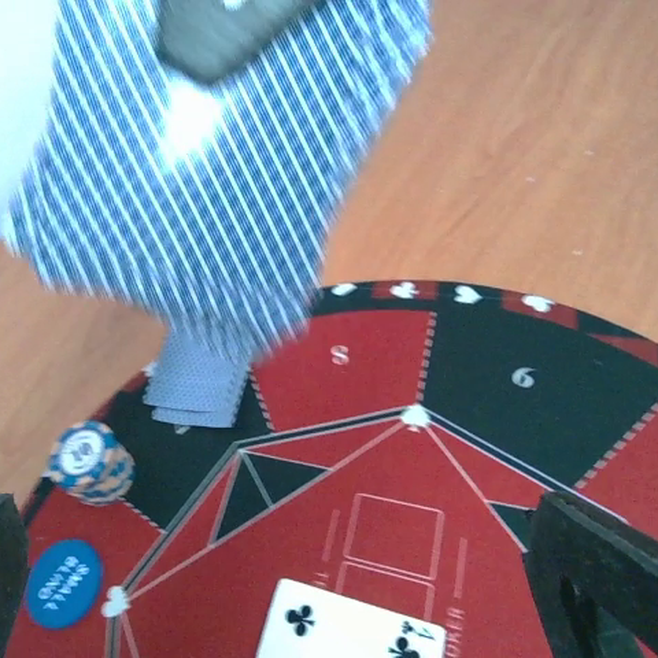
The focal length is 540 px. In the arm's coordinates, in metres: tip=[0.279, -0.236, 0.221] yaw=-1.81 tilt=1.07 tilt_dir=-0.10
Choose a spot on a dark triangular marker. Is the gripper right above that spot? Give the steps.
Dark triangular marker: pixel (247, 503)
Spot straight below the gripper: (381, 645)
Gap right in the image ~ -0.070 m
Gap up in the image ~ 0.076 m
Image right, in the arm's axes = (cos(yaw), sin(yaw)) = (cos(-1.81), sin(-1.81)) = (-0.237, -0.972)
Image up, in the arm's axes = (-sin(yaw), cos(yaw)) = (0.972, -0.237)
Move = gap right * image right + gap up * image up = -0.070 * (-0.237, -0.972) + 0.076 * (0.972, -0.237) = (0.090, 0.050) m
Target = tip + move = (0.279, -0.236) + (0.090, 0.050) = (0.369, -0.186) m
Length of the move = sqrt(0.090**2 + 0.050**2) = 0.103 m
Lined up (within 0.02 m)? 0.103 >= 0.02, so no
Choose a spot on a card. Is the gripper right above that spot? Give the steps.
Card: pixel (314, 623)
Spot straight below the gripper: (381, 645)
Gap right in the image ~ -0.033 m
Gap up in the image ~ 0.012 m
Image right, in the arm's axes = (cos(yaw), sin(yaw)) = (cos(-1.81), sin(-1.81)) = (-0.237, -0.972)
Image up, in the arm's axes = (-sin(yaw), cos(yaw)) = (0.972, -0.237)
Move = gap right * image right + gap up * image up = -0.033 * (-0.237, -0.972) + 0.012 * (0.972, -0.237) = (0.019, 0.029) m
Target = tip + move = (0.279, -0.236) + (0.019, 0.029) = (0.298, -0.207) m
Length of the move = sqrt(0.019**2 + 0.029**2) = 0.035 m
Lined up (within 0.02 m)? 0.035 >= 0.02, so no
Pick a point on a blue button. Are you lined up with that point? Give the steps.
Blue button: pixel (65, 581)
Spot straight below the gripper: (381, 645)
Gap right in the image ~ -0.181 m
Gap up in the image ~ 0.036 m
Image right, in the arm's axes = (cos(yaw), sin(yaw)) = (cos(-1.81), sin(-1.81)) = (-0.237, -0.972)
Image up, in the arm's axes = (-sin(yaw), cos(yaw)) = (0.972, -0.237)
Move = gap right * image right + gap up * image up = -0.181 * (-0.237, -0.972) + 0.036 * (0.972, -0.237) = (0.078, 0.167) m
Target = tip + move = (0.279, -0.236) + (0.078, 0.167) = (0.357, -0.069) m
Length of the move = sqrt(0.078**2 + 0.167**2) = 0.184 m
Lined up (within 0.02 m)? 0.184 >= 0.02, so no
